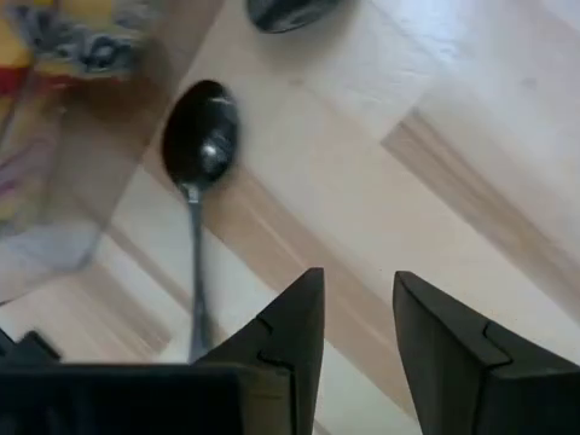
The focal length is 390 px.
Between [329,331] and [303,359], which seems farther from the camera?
[329,331]

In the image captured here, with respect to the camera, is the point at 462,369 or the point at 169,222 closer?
the point at 462,369

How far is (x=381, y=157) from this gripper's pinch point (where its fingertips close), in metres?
0.09

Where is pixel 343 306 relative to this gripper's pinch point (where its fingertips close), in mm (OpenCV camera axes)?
(7, 25, 86)

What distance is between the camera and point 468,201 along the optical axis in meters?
0.17

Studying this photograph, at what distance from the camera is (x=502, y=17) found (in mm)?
158

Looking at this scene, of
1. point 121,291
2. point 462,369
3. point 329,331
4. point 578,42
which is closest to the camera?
point 462,369

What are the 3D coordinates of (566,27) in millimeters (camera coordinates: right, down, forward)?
(114, -79, 152)

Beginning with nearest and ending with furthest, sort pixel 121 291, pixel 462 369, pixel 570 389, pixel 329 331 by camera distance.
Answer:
pixel 570 389 < pixel 462 369 < pixel 329 331 < pixel 121 291

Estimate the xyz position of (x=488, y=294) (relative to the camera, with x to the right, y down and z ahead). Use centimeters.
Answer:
(9.3, 3.6, 17.4)

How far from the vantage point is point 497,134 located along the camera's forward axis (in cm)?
16.5

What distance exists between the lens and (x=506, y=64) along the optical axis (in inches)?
6.29

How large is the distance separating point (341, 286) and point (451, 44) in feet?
0.40

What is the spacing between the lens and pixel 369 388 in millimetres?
196

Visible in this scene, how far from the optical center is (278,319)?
0.242ft

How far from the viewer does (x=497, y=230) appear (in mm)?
170

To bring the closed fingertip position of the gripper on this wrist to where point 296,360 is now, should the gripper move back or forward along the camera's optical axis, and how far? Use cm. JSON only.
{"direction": "back", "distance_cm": 4.6}

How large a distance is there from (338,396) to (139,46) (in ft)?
0.67

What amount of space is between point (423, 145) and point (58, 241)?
0.20 meters

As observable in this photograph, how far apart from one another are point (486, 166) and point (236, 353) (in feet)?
0.49

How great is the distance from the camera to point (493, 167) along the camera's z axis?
167 mm

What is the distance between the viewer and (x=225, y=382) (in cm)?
3.5

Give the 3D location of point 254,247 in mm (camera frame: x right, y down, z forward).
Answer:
(-18, 15, 202)

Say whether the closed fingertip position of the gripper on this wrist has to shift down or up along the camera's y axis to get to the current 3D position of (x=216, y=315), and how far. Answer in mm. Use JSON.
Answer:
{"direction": "down", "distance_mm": 33}

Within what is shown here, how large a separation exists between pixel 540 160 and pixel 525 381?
5.83 inches

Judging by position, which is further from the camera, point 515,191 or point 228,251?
point 228,251
